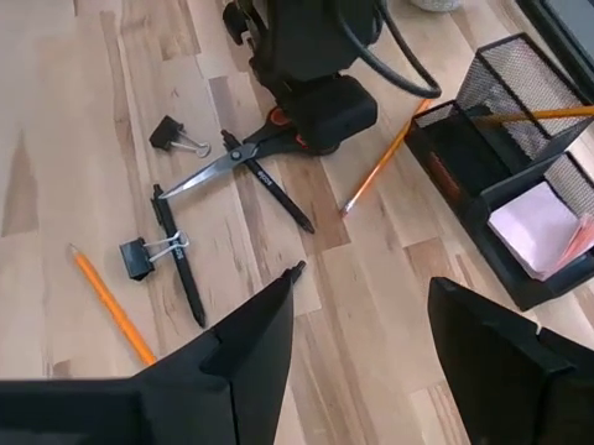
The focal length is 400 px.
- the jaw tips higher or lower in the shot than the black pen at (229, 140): lower
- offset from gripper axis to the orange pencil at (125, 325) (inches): 7.0 left, 5.4 down
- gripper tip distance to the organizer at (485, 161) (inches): 12.5
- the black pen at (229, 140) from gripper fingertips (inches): 12.8
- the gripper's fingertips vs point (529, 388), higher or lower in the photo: higher
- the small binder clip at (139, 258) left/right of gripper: left
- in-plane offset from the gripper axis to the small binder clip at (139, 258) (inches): 6.8 left, 3.6 down
